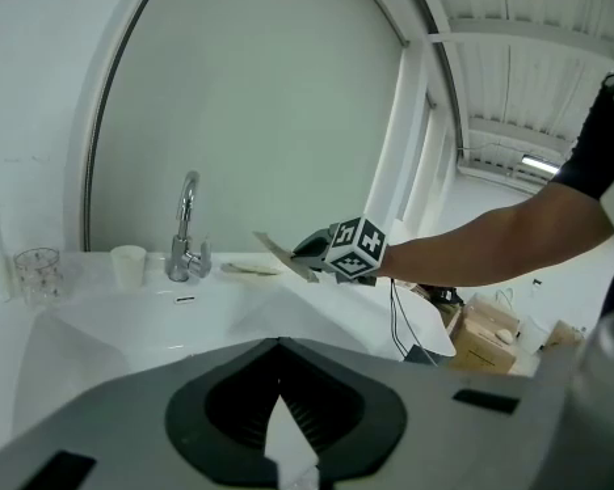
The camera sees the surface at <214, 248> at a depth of 28 in.
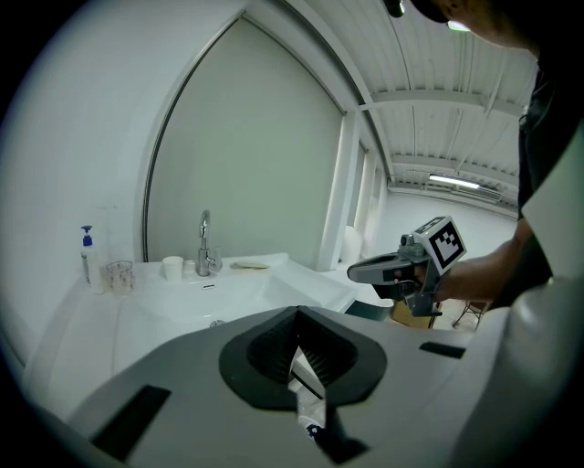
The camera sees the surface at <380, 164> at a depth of 97 in.
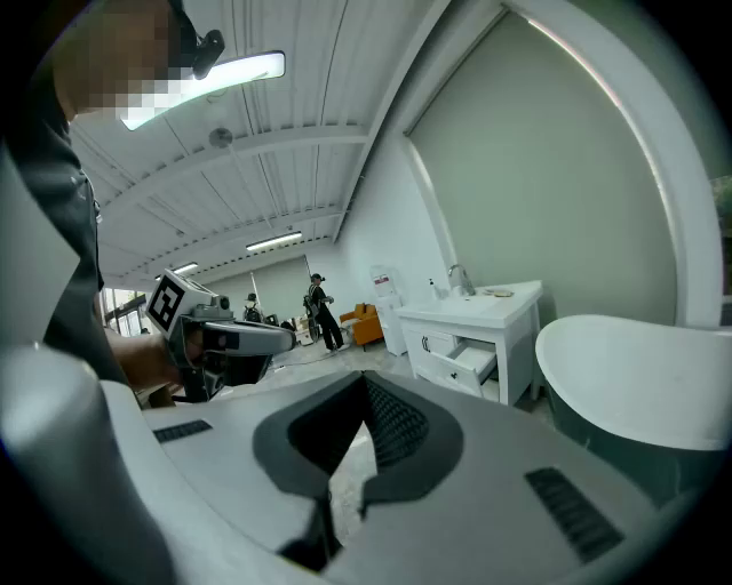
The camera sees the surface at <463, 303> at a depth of 47 in.
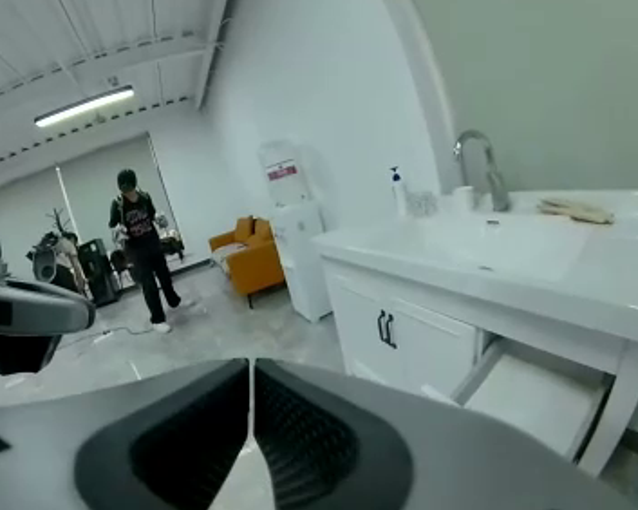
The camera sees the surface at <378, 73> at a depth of 41 in.
